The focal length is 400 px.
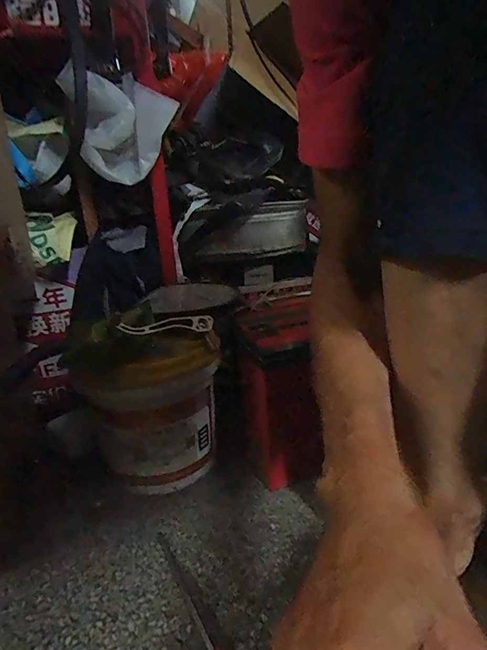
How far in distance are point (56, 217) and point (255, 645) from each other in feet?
1.664

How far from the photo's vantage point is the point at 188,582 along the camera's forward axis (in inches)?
14.25

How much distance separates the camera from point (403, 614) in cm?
14.4

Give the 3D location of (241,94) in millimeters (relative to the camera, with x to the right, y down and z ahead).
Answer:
(-4, -397, 690)

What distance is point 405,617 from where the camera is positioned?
144mm

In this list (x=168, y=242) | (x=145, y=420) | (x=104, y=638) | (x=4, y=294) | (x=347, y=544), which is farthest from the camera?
(x=168, y=242)

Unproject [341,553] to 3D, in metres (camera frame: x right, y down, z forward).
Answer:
(0.043, 0.100, 0.176)

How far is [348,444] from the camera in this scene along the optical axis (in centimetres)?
21.8

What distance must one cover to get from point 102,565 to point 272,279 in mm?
449

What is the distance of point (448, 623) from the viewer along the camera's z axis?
0.146 m

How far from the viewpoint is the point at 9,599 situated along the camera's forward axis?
355 mm

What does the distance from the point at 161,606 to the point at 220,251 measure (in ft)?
1.410

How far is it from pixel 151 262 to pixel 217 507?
328 mm

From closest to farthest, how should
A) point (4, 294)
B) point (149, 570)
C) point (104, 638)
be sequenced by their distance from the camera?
point (104, 638), point (149, 570), point (4, 294)

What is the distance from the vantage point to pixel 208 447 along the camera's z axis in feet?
1.598

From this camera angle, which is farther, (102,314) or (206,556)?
(102,314)

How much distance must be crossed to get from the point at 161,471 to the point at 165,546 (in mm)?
82

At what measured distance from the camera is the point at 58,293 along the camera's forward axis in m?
0.544

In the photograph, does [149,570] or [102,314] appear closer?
[149,570]

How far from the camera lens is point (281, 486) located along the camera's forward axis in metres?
0.465

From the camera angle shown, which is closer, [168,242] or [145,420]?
[145,420]

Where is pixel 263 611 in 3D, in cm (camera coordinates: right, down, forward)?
(1.7, 23.7, 33.0)

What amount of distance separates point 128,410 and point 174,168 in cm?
40.6
